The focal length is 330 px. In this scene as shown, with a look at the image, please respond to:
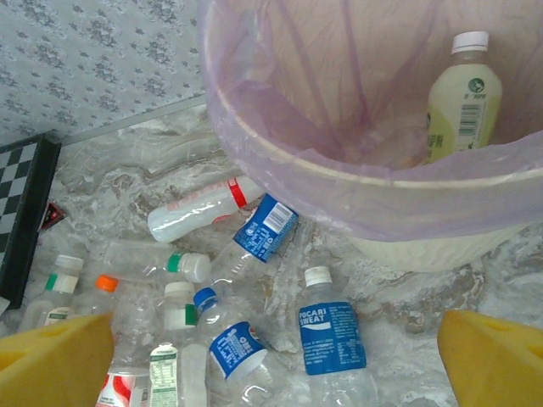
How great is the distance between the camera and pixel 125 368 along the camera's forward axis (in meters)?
0.413

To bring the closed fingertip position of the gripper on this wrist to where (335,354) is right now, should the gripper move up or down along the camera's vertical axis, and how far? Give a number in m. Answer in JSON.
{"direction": "down", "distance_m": 0.117}

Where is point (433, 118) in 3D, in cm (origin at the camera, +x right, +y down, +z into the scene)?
(16.1, -8.6, 33.0)

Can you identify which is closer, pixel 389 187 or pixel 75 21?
pixel 389 187

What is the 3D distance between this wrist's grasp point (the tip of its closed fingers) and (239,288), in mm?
379

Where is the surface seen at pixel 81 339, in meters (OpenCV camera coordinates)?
(-0.047, 0.033, 0.080)

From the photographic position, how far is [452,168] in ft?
0.416

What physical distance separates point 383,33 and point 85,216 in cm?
58.7

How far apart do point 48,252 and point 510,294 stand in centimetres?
73.5

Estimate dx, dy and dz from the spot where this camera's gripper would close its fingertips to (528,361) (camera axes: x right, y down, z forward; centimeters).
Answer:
(4.8, -0.5, -3.0)

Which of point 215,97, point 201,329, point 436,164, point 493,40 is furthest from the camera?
point 201,329

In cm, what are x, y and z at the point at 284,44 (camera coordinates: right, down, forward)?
(1.0, -12.9, 26.6)

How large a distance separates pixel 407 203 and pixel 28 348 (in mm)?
132

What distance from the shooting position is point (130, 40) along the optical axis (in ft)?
1.754

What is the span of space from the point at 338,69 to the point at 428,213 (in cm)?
23.9

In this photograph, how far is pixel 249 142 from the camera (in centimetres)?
16.9

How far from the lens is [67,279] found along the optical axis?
0.535 meters

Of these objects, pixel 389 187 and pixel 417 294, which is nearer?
pixel 389 187

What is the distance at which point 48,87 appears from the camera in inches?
24.52

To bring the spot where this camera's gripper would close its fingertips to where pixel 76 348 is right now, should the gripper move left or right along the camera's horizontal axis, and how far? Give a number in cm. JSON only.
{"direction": "left", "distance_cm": 4.8}

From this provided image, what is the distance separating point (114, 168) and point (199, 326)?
14.81 inches

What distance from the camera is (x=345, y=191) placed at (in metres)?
0.145

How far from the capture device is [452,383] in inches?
3.48

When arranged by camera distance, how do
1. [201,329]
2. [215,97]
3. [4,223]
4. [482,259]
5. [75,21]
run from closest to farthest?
[215,97]
[482,259]
[201,329]
[75,21]
[4,223]

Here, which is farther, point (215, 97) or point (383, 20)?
point (383, 20)

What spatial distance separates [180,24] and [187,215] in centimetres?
30.1

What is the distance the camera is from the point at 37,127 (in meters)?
0.730
